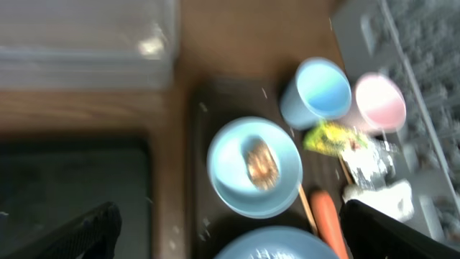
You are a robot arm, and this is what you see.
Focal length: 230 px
Does the bowl at pixel (257,203) need to move down or up in the image so that it reaches the light-blue cup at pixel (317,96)?
A. up B. down
A.

gripper right or left of the light-blue cup?
A. right B. left
B.

Which lateral direction should the end effector move to get clear of the bowl at pixel (257,203)?
A. left B. right
A.

